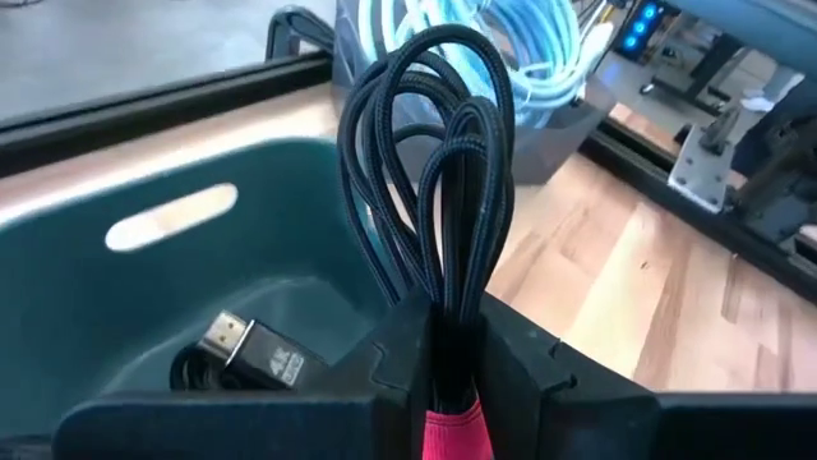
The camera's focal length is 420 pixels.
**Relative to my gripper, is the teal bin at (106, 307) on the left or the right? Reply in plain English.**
To bring the tool in line with the teal bin at (106, 307), nudge it left.

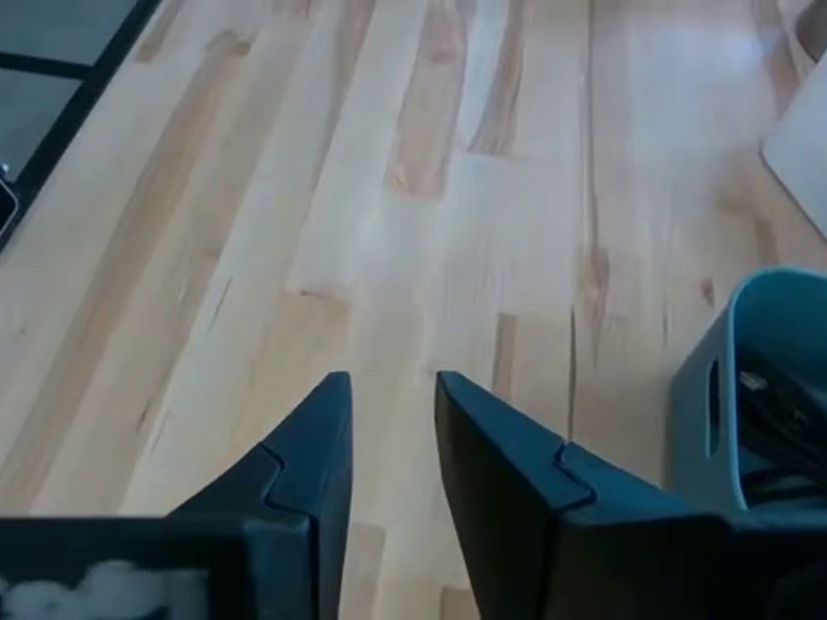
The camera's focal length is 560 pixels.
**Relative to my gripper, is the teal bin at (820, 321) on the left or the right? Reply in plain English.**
To bring the tool in line with the teal bin at (820, 321), nudge it right.

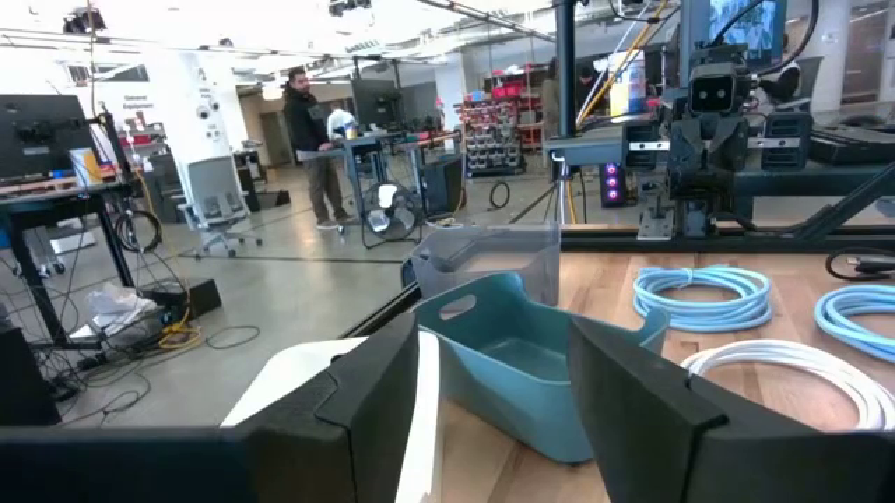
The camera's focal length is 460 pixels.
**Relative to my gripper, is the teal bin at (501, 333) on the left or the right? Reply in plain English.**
To bring the tool in line with the teal bin at (501, 333), nudge it right.

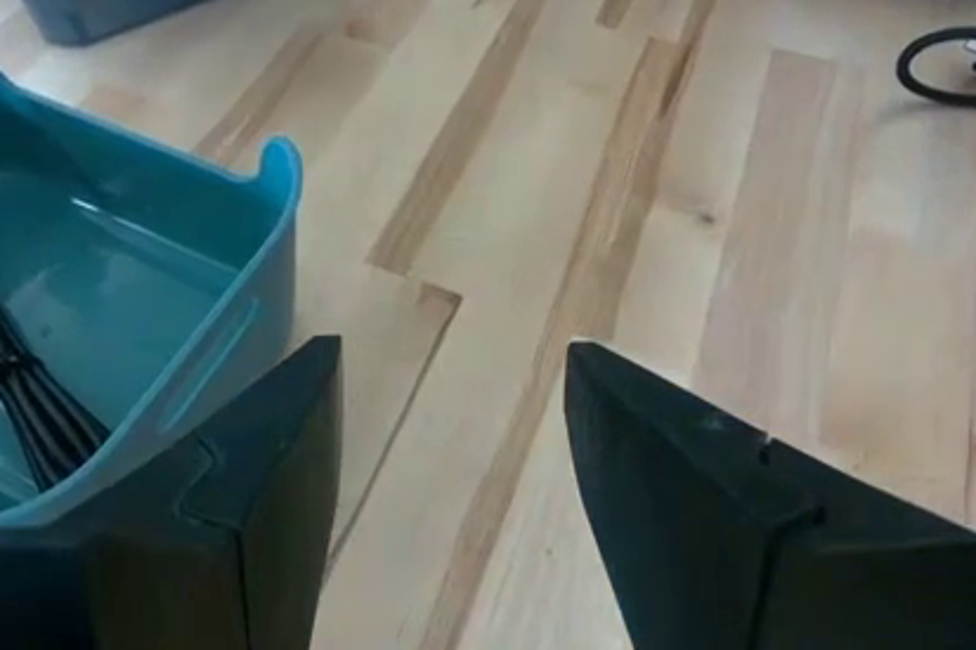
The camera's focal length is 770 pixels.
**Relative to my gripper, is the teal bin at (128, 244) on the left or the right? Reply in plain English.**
To bring the tool in line with the teal bin at (128, 244), nudge it left.

